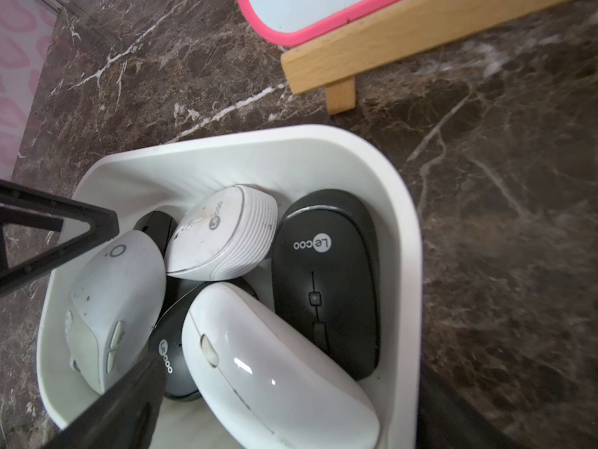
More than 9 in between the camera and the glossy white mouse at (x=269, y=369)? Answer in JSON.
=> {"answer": false}
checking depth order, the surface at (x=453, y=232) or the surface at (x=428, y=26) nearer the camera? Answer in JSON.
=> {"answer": "surface at (x=428, y=26)"}
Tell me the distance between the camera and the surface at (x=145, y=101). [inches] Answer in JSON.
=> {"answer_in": 11.2}
